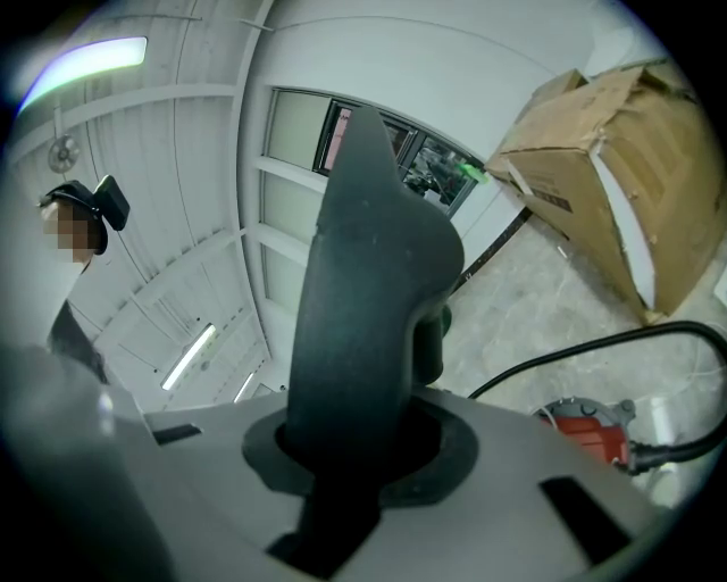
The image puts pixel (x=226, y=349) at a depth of 312 cm.
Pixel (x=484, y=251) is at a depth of 127 cm.
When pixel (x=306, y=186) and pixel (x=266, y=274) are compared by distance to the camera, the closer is pixel (x=306, y=186).
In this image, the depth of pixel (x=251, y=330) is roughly 395 cm.
